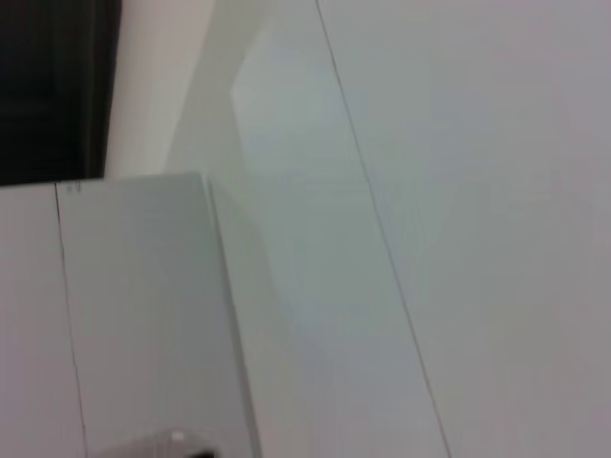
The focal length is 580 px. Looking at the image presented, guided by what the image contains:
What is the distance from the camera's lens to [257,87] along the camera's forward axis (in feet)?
3.496

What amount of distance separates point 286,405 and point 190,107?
32.58 inches

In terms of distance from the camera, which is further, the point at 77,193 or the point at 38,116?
the point at 38,116

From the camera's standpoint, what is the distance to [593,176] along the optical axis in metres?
0.458

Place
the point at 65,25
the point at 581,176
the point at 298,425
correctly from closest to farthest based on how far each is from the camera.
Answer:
the point at 581,176, the point at 298,425, the point at 65,25

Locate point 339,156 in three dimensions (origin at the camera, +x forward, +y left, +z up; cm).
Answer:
(81.5, -3.8, 10.7)

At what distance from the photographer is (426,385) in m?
0.689

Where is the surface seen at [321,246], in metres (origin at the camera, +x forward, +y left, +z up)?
(0.904, -0.014, -0.024)

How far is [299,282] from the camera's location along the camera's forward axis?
3.294ft

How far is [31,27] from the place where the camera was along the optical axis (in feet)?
10.425

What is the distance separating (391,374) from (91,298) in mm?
914

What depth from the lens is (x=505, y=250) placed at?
54.9 cm

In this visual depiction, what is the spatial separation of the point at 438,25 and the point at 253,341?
892mm

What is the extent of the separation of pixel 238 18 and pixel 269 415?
2.706ft

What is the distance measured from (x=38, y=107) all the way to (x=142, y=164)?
5.837 ft

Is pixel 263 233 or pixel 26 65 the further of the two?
pixel 26 65

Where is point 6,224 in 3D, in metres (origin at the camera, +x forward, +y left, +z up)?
(1.413, 0.740, 0.017)

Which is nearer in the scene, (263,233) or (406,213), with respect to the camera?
(406,213)

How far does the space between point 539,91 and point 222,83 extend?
87.3cm

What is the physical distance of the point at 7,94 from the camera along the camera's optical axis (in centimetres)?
348.3

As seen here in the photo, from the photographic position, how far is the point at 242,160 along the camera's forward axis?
47.30 inches

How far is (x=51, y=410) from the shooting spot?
132.0 cm

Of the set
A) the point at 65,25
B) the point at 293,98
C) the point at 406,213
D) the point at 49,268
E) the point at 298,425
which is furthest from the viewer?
the point at 65,25
